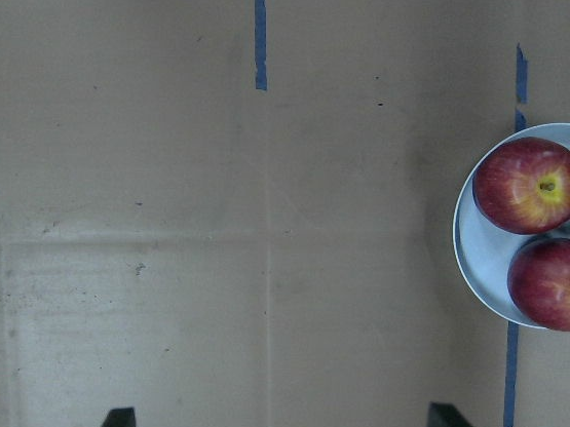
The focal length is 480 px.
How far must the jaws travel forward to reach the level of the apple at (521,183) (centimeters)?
I'd say 21.4 cm.
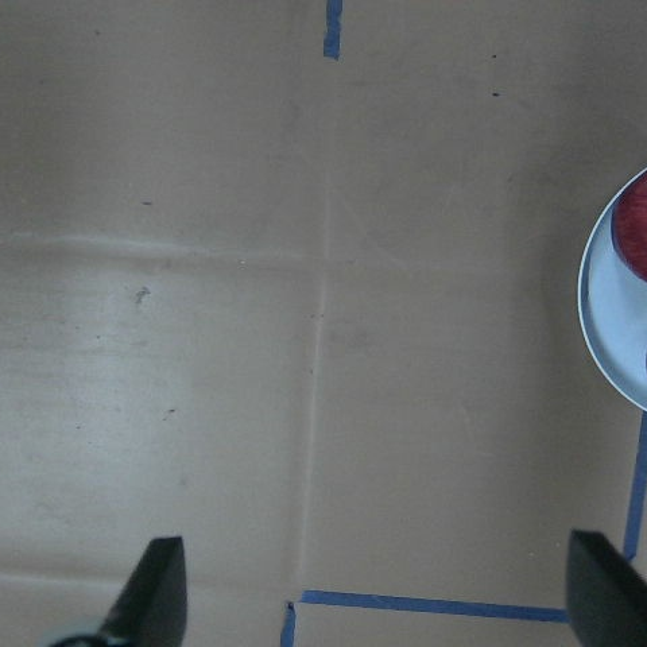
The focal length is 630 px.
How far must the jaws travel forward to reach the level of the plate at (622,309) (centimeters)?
I'd say 25.4 cm.
